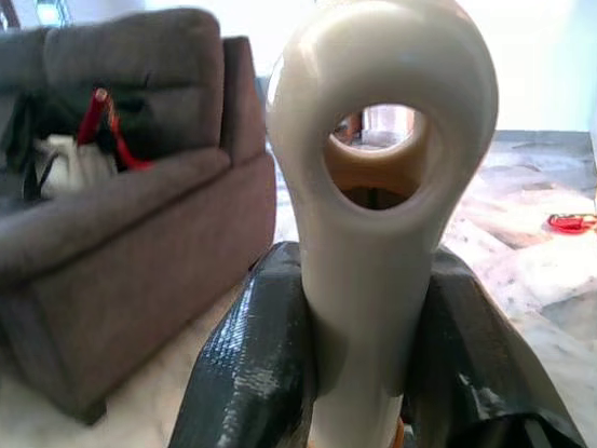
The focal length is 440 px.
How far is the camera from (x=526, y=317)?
1212 millimetres

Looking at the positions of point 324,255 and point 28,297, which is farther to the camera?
point 28,297

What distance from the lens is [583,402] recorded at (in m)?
0.936

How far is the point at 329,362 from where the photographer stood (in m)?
0.074

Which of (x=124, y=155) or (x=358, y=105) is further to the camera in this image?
(x=124, y=155)

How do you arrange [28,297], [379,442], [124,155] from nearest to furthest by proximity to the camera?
[379,442], [28,297], [124,155]

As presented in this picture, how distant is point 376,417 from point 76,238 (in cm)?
92.1

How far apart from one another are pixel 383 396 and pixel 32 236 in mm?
940

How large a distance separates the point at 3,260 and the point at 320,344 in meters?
0.948

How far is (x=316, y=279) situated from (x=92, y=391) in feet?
3.579

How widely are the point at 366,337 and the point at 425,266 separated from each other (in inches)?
0.58

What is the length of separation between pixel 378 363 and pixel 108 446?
1.125 m

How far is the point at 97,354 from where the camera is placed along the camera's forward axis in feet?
3.173

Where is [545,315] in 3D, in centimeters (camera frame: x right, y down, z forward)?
(70.5, 26.1, 121.1)

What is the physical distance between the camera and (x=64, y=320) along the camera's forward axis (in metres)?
0.898

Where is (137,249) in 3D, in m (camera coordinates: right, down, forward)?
(-0.357, 0.058, 0.999)

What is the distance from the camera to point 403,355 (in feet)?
0.251

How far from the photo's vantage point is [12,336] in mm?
948

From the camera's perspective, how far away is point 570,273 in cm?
136.7

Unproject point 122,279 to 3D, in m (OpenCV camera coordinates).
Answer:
(-0.383, 0.121, 0.979)

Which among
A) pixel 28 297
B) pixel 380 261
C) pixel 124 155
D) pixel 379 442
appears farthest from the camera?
pixel 124 155

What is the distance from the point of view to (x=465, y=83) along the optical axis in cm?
7.0
